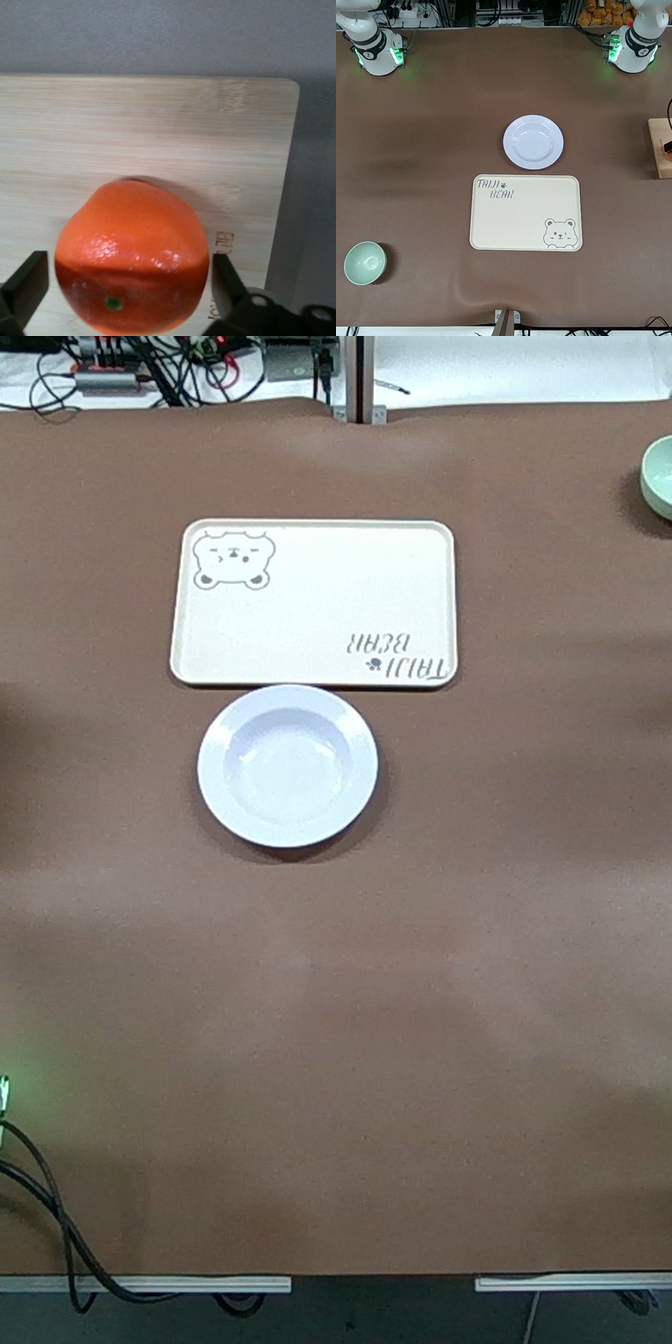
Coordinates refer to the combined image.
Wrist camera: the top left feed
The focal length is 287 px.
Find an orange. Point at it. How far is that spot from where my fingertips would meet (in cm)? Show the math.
Where the fingertips would meet: pixel (130, 270), depth: about 16.4 cm
Orange: pixel (131, 259), depth: about 11.7 cm
Ahead = object depth - fingertip depth = 11.7 - 16.4 = -4.7 cm
Right of the fingertips: about 0.3 cm
Down from the fingertips: about -2.2 cm
Total distance = sqrt(ahead^2 + right^2 + down^2) = sqrt((-4.7)^2 + 0.3^2 + (-2.2)^2) = 5.2 cm
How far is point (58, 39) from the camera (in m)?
0.16
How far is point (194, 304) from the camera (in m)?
0.13
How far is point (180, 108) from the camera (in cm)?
14.7
